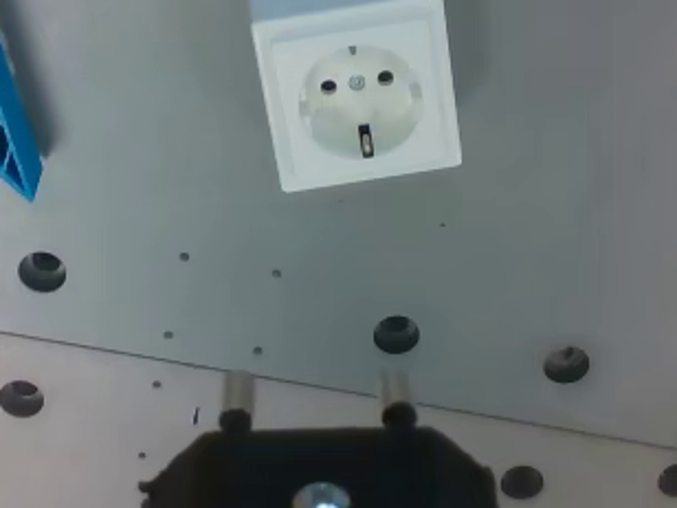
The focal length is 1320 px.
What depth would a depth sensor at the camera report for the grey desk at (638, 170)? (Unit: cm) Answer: 49 centimetres
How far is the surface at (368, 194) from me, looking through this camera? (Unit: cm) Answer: 49 centimetres
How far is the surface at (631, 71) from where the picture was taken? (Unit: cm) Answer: 48 centimetres
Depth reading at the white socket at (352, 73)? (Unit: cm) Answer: 44 centimetres
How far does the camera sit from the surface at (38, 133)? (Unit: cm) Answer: 48 centimetres
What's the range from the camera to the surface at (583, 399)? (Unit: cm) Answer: 54 centimetres
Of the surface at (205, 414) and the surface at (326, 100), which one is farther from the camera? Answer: The surface at (205, 414)
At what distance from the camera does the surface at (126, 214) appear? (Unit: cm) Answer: 50 centimetres
